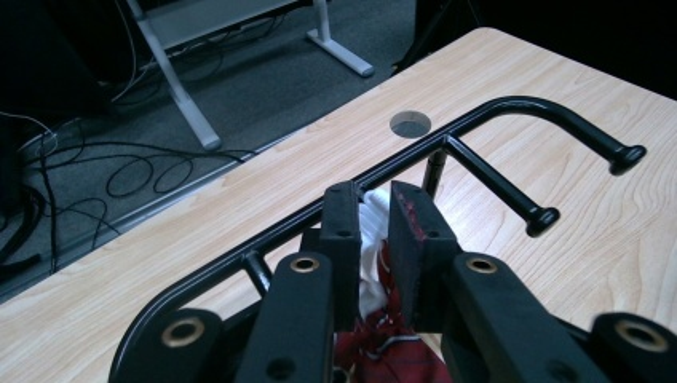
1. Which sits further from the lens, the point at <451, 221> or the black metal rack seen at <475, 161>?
the point at <451, 221>
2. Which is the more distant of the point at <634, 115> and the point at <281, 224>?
the point at <634, 115>
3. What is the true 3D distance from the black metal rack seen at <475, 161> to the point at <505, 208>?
~23.5 cm
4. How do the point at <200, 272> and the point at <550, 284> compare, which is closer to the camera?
the point at <200, 272>
